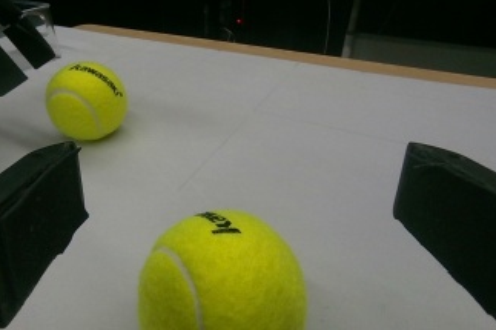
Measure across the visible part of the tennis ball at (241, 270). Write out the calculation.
Actual span ≈ 5.6 cm
Edges: (143, 270), (300, 270)
Span in pixels = 300 - 143 = 157 px
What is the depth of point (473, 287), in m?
0.070
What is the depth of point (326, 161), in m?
0.257
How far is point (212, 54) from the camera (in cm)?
47.5
